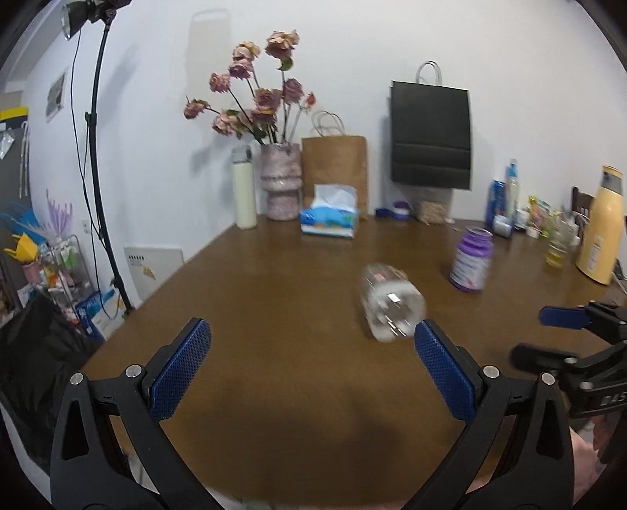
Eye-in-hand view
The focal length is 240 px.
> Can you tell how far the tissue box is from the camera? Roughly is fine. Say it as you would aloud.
fifty-nine centimetres
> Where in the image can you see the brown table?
(274, 294)
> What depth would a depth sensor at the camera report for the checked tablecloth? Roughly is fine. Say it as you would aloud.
no checked tablecloth in this image
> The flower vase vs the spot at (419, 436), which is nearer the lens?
the spot at (419, 436)
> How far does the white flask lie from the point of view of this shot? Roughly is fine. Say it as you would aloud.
sixty-five centimetres
